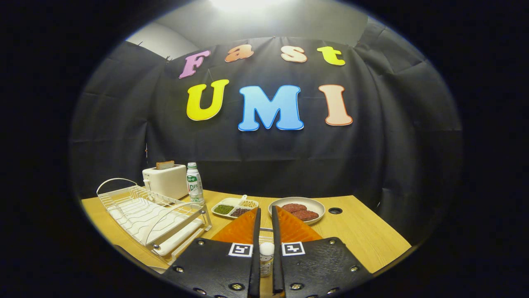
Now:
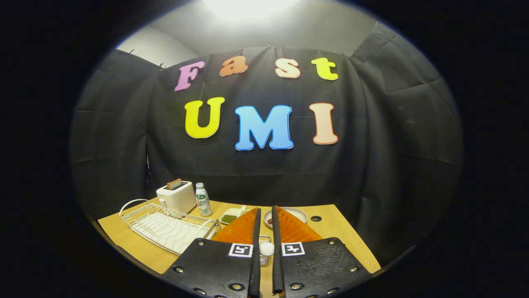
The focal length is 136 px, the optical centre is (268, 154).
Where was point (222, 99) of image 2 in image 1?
[226, 81]
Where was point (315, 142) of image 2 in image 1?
[327, 123]
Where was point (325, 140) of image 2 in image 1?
[339, 121]
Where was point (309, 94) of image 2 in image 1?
[317, 76]
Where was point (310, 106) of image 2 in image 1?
[320, 88]
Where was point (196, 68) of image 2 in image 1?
[201, 57]
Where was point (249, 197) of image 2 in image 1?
[254, 185]
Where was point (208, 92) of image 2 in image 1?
[212, 76]
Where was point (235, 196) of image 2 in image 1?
[238, 185]
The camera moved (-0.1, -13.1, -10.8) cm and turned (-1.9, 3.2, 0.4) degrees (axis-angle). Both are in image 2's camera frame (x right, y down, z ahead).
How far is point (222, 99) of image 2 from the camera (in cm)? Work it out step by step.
In image 1: (226, 81)
Lens distortion: too large to triangulate
Depth ≈ 77.4 cm
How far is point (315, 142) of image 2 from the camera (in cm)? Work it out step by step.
In image 1: (327, 123)
Lens distortion: too large to triangulate
Depth ≈ 77.9 cm
